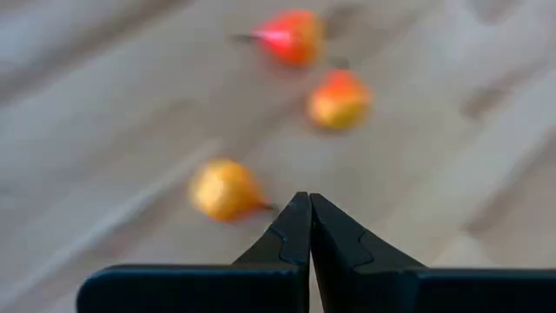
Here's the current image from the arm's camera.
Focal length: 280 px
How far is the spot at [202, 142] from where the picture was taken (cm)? It's about 16.3 cm away.
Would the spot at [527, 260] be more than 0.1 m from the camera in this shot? Yes
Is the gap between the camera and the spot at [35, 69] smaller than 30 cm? Yes
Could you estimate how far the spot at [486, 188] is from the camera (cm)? Estimated at 19.0 cm.
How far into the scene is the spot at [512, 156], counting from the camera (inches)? It's about 7.8 in away.
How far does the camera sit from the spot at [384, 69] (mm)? Somewhere near 190 mm.
